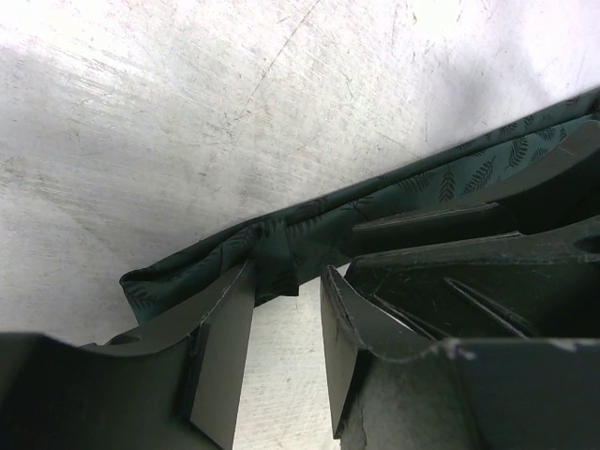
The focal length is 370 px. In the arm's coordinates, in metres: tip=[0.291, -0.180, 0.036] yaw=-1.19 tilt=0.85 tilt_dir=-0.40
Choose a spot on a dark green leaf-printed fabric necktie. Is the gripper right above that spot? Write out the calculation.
Dark green leaf-printed fabric necktie: at (288, 243)
Where the gripper would land: (268, 261)
Error right in the picture ≈ 0.011 m
Error up in the picture ≈ 0.005 m
Picture right, in the arm's axes = (cos(yaw), sin(yaw)) = (cos(-1.19), sin(-1.19)) = (0.372, -0.928)
Picture up, in the arm's axes = (-sin(yaw), cos(yaw)) = (0.928, 0.372)
Move = error right × picture right + error up × picture up = 0.011 × (0.372, -0.928) + 0.005 × (0.928, 0.372) = (0.009, -0.008) m
Target = tip + move = (0.291, -0.180) + (0.009, -0.008) = (0.300, -0.188) m
Length of the move = √(0.009² + (-0.008)²) = 0.012 m
Lined up (within 0.02 m)? 0.012 < 0.02, so yes
